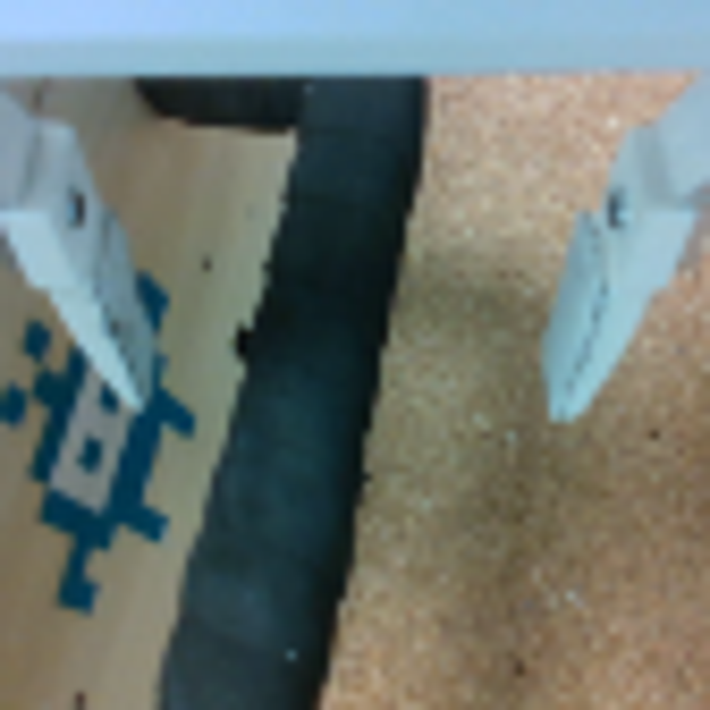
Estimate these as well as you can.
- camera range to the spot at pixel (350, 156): 0.19 m
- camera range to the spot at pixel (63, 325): 0.22 m
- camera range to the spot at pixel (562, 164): 0.37 m
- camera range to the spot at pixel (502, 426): 0.33 m
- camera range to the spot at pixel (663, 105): 0.36 m
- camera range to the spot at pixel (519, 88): 0.39 m
